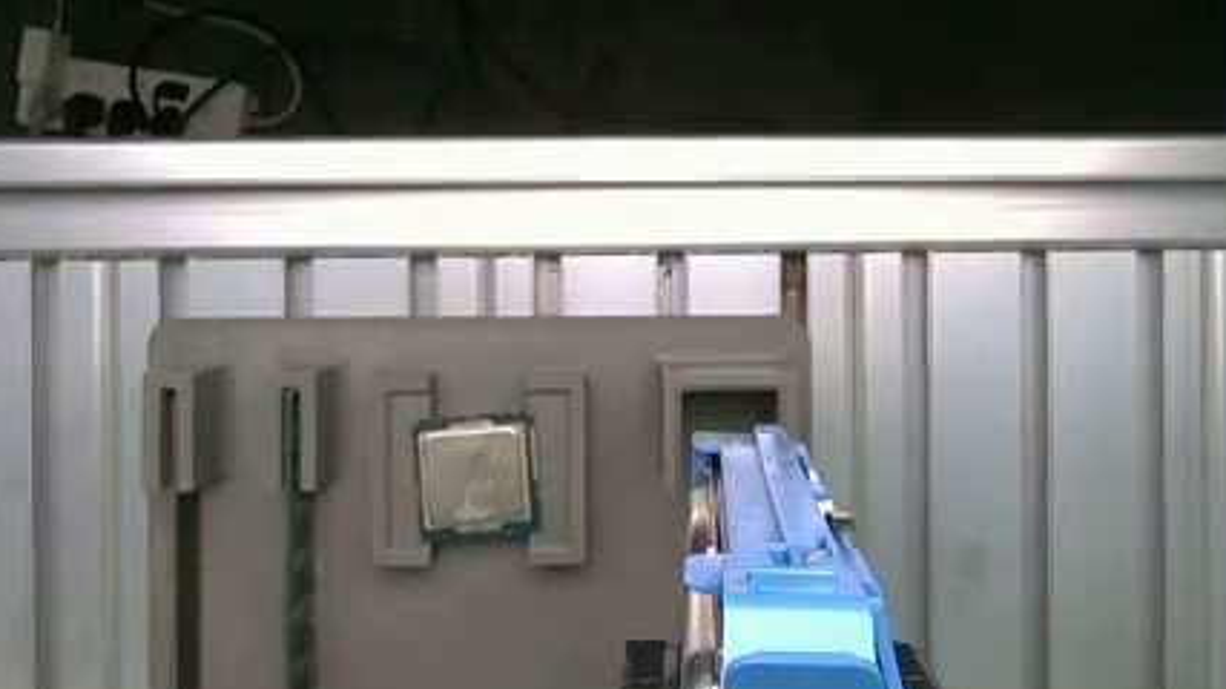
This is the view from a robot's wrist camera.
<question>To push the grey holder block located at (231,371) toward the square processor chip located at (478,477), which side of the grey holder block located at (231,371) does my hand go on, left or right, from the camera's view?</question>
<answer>left</answer>
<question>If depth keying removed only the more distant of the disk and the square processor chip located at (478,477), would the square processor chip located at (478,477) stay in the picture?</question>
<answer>no</answer>
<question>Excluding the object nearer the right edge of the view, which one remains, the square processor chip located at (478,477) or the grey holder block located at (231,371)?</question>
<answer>the grey holder block</answer>
